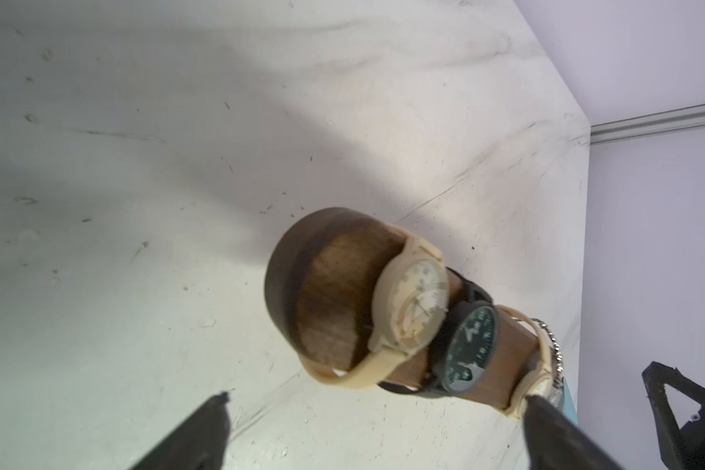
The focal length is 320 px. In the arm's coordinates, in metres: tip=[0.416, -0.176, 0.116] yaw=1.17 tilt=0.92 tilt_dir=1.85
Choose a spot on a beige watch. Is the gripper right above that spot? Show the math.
Beige watch: at (408, 307)
Spot straight below the gripper: (248, 348)
Gap right in the image ~ 0.012 m
Gap up in the image ~ 0.028 m
Image right, in the arm's axes = (cos(yaw), sin(yaw)) = (cos(1.17), sin(1.17)) = (0.390, 0.921)
Image up, in the arm's axes = (-sin(yaw), cos(yaw)) = (-0.921, 0.390)
Move = gap right * image right + gap up * image up = 0.012 * (0.390, 0.921) + 0.028 * (-0.921, 0.390) = (-0.021, 0.022) m
Goal = tip + move = (0.416, -0.176) + (-0.021, 0.022) = (0.395, -0.154) m
Distance to move = sqrt((-0.021)**2 + 0.022**2) = 0.030 m
Lined up (within 0.02 m)? 0.030 >= 0.02, so no
